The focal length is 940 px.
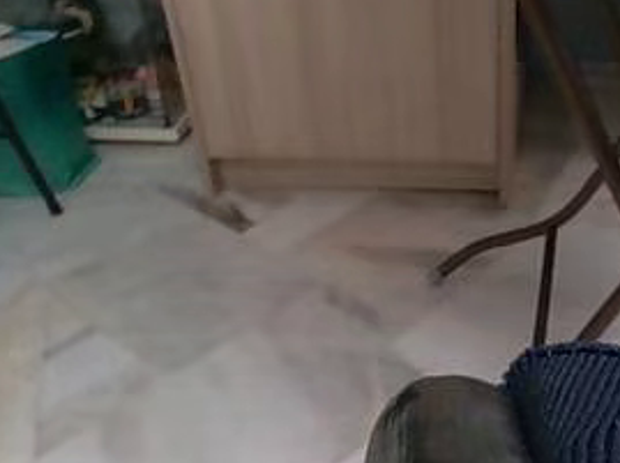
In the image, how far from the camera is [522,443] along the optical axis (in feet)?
0.25

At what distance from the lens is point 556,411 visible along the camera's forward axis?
0.263ft

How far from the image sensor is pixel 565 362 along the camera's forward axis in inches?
3.47

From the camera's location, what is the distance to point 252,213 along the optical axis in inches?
66.93

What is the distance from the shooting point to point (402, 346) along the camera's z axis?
4.386 ft
